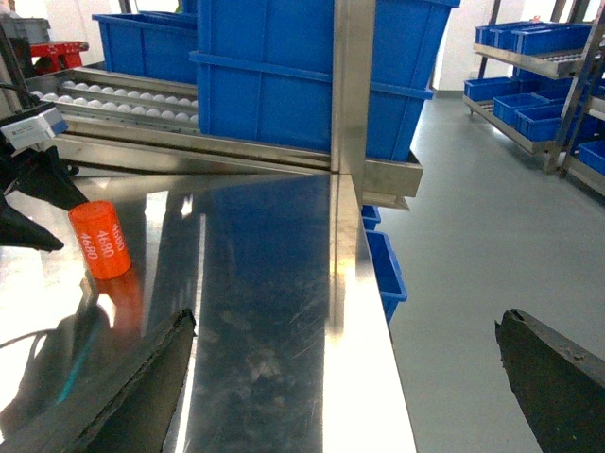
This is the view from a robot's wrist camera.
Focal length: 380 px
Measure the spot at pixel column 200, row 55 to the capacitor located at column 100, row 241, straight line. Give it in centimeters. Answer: Roughly 45.2 cm.
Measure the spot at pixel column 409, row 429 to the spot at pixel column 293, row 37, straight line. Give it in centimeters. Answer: Roughly 67.1 cm.
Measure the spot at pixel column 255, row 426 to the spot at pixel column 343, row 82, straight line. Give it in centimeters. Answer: Roughly 55.4 cm.
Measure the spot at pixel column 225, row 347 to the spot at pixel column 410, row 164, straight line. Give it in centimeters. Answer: Roughly 59.4 cm.
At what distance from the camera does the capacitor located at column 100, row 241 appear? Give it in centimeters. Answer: Roughly 42.0 cm.
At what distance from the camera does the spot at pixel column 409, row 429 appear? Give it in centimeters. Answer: Roughly 28.3 cm.
